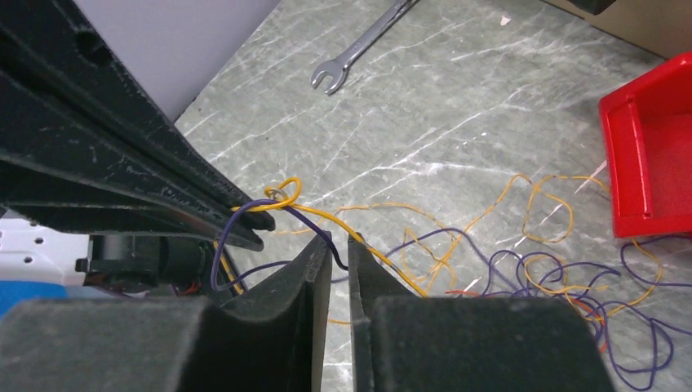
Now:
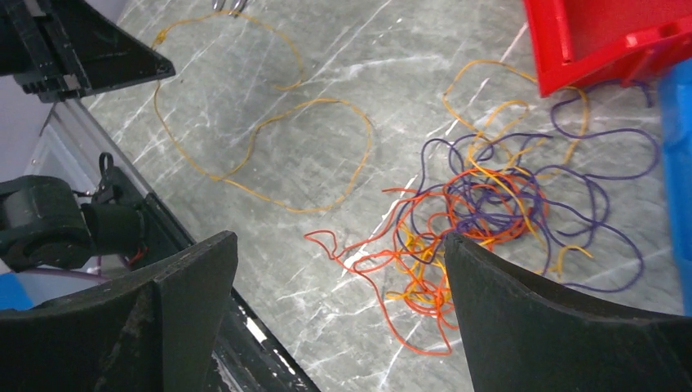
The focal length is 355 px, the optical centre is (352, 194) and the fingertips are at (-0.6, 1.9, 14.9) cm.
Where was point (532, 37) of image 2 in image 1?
[613, 183]
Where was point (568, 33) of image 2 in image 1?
[650, 192]
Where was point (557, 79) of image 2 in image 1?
[634, 227]
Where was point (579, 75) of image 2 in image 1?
[657, 231]
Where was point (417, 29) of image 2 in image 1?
[499, 146]
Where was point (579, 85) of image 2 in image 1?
[653, 235]
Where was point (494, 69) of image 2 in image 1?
[569, 197]
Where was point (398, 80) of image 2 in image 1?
[475, 186]
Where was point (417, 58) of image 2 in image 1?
[496, 171]
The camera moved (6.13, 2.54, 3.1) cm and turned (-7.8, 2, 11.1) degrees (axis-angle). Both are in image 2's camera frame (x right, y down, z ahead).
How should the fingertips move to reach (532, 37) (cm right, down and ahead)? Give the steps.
Match in image 1: (613, 183)
Lens distortion: small
With the camera's turn undone = (613, 183) rotated by (7.8, -2, -11.1) degrees = (589, 86)
Parallax in x = 589 - 532 = 57 px
Pixels from centre = 589 - 352 = 237 px
Depth = (focal length * move right - pixels from centre * move ahead) / parallax = (355 * 6.13 - 237 * 3.1) / 57 = (2176.15 - 734.7) / 57 = 1441.45 / 57 = 25.3 cm
Right of the camera ~ 13.0 cm
Down from the camera ~ -11.3 cm
Offset = (right, down, depth) - fingertips = (13.0, -11.3, 25.3) - (-0.6, 1.9, 14.9) = (13.6, -13.2, 10.4) cm
Is that point where the fingertips would close? no
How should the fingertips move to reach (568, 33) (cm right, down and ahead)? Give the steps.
Match in image 1: (650, 192)
Lens distortion: small
With the camera's turn undone = (650, 192) rotated by (7.8, -2, -11.1) degrees = (625, 88)
Parallax in x = 625 - 568 = 57 px
Pixels from centre = 625 - 352 = 273 px
Depth = (focal length * move right - pixels from centre * move ahead) / parallax = (355 * 6.13 - 273 * 3.1) / 57 = (2176.15 - 846.3) / 57 = 1329.85 / 57 = 23.3 cm
Right of the camera ~ 14.4 cm
Down from the camera ~ -10.7 cm
Offset = (right, down, depth) - fingertips = (14.4, -10.7, 23.3) - (-0.6, 1.9, 14.9) = (15.0, -12.6, 8.4) cm
Is that point where the fingertips would close? no
